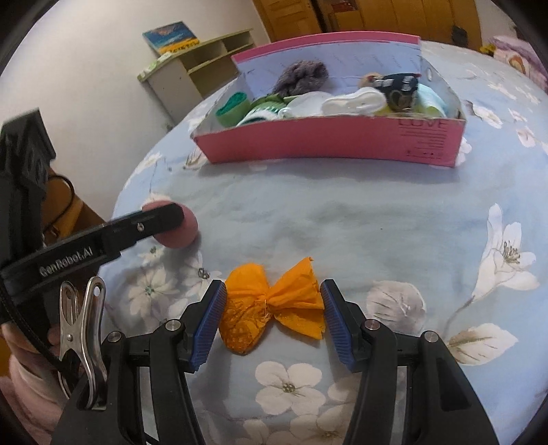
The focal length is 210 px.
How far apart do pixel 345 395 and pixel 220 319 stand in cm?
8.1

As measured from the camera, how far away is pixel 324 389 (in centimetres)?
8.8

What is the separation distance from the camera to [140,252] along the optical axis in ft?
0.682

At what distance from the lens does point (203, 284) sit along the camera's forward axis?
0.528 feet

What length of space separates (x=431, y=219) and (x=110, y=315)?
30.5cm

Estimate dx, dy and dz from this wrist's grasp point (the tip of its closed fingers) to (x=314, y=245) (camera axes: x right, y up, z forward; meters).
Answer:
(0.027, 0.025, 0.016)

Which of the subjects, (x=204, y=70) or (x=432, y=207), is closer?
(x=432, y=207)

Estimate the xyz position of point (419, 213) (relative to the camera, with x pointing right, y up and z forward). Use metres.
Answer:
(0.104, 0.012, 0.126)

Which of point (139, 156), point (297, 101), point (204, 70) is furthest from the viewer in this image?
point (204, 70)

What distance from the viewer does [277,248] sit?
0.154 m

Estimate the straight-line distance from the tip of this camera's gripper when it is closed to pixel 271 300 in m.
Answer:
0.017

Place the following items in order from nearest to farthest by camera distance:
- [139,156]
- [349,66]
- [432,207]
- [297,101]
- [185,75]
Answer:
[432,207]
[297,101]
[349,66]
[185,75]
[139,156]

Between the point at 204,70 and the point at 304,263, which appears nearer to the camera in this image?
the point at 304,263

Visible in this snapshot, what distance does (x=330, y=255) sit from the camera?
0.138m

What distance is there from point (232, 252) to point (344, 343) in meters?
0.115

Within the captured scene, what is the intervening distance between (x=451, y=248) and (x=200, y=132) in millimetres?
273

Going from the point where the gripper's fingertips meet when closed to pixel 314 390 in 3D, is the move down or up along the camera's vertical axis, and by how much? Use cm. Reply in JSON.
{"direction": "down", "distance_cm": 5.1}

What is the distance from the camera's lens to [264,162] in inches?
8.26

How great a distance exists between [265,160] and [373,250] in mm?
142

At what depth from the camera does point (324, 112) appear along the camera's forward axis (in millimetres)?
144

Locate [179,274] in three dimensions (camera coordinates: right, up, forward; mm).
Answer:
(-86, -40, 174)

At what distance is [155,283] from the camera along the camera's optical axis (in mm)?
171

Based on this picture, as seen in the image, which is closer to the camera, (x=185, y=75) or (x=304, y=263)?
(x=304, y=263)

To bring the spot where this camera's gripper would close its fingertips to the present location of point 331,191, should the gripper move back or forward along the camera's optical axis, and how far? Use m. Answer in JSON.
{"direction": "forward", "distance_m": 0.034}

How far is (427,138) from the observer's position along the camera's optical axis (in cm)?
12.4

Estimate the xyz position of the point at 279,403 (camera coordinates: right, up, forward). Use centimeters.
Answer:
(0.3, -9.7, 8.8)

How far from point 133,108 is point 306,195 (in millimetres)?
1545
